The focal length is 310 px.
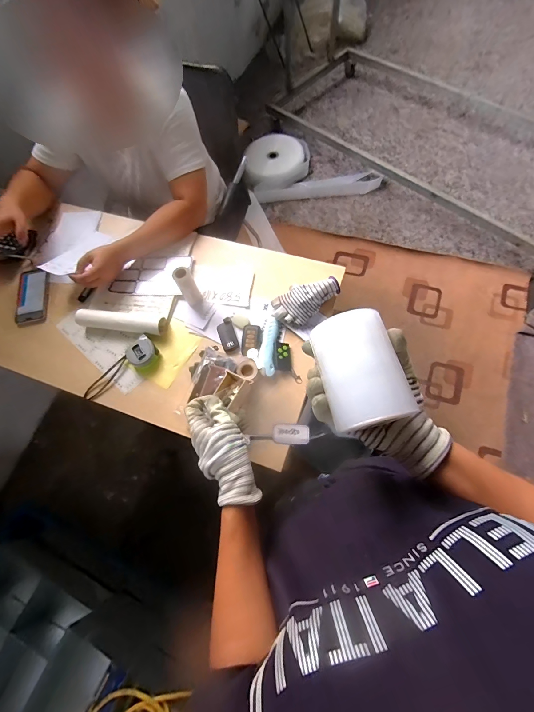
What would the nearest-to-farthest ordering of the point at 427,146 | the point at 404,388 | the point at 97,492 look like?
the point at 404,388 → the point at 97,492 → the point at 427,146

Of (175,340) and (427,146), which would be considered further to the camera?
(427,146)

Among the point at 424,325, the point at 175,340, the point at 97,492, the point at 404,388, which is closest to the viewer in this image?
the point at 404,388

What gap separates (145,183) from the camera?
102.3 cm

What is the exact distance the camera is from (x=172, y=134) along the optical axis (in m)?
0.98

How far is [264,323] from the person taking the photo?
0.70 metres

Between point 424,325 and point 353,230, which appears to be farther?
point 353,230

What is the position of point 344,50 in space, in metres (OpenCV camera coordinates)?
(0.520, -2.062, 2.071)

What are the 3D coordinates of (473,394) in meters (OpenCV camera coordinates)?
(0.862, 0.162, 1.278)

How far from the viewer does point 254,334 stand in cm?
67.8

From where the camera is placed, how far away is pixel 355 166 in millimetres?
1831

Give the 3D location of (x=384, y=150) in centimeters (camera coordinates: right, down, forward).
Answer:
(73.7, -128.3, 191.5)

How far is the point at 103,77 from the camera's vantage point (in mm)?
856

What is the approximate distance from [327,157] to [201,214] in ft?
4.88

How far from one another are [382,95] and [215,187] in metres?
1.68

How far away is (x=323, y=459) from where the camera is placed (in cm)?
60.0

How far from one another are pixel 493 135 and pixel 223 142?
70.63 inches

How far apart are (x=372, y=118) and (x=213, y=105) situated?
1.42 meters

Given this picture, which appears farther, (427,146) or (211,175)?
(427,146)

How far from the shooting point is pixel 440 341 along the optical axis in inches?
54.29

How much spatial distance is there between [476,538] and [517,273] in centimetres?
167.2

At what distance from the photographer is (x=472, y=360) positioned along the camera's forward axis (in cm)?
132.3

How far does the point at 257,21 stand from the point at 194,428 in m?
2.69
